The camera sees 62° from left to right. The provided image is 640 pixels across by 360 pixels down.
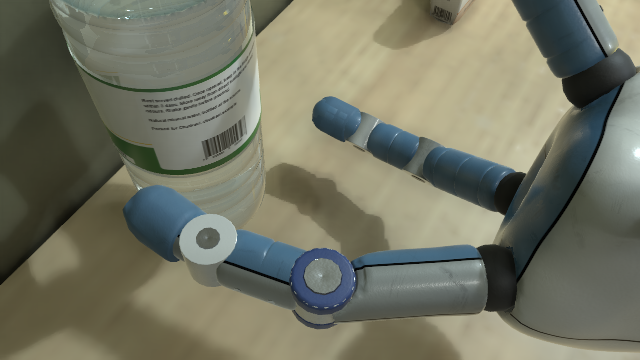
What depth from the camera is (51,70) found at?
0.729 feet

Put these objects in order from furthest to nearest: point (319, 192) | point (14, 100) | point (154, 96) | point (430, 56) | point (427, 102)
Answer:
1. point (430, 56)
2. point (427, 102)
3. point (319, 192)
4. point (14, 100)
5. point (154, 96)

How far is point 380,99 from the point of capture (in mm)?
323

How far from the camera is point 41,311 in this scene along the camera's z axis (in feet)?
0.80

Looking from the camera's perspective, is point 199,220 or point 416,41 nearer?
point 199,220

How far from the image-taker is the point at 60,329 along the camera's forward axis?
24.0 cm

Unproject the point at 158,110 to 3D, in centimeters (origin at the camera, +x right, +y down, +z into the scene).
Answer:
(-5.4, -2.3, 18.0)

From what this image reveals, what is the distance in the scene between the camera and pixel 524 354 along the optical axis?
24.1cm

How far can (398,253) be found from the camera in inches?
5.91

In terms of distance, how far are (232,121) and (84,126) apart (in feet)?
0.31

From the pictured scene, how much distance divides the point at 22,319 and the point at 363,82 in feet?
0.73

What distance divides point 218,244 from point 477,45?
0.871 feet

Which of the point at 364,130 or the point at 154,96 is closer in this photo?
the point at 154,96

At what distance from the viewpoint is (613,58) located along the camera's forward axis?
0.15 metres

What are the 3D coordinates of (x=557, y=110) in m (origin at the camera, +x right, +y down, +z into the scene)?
(0.144, -0.042, 0.323)

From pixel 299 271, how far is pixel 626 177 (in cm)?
8.4

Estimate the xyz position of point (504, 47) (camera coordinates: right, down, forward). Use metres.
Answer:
(0.122, -0.087, 0.353)

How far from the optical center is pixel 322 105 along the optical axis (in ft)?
0.86

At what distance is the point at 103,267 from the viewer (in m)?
0.26

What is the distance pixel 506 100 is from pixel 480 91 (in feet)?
0.05

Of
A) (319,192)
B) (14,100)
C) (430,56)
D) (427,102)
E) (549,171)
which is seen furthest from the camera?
(430,56)

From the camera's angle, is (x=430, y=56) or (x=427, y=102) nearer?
(x=427, y=102)

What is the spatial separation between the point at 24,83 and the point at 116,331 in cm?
11.3
